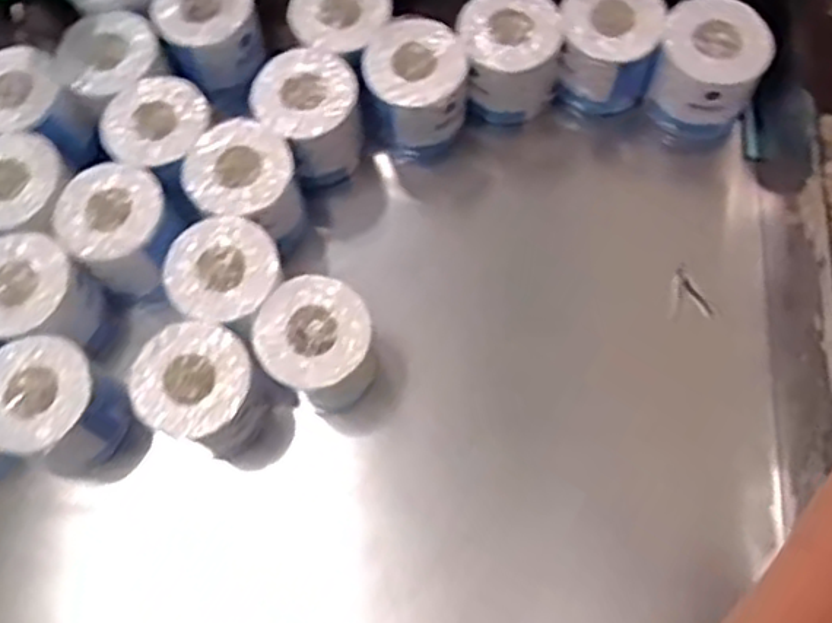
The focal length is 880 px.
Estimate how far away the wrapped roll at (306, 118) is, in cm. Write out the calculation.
Endpoints: (306, 48), (306, 187)
Real span ≈ 13.7 cm
Apparent span = 187 − 48 = 139 px
Depth = focal length × real span / apparent span = 880 × 13.7 / 139 = 86.7 cm
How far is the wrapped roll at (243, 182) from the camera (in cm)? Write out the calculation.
Endpoints: (181, 166), (306, 216)
Real span ≈ 12.8 cm
Apparent span = √((306 − 181)² + (216 − 166)²) = 135 px
Depth = focal length × real span / apparent span = 880 × 12.8 / 135 = 83.4 cm
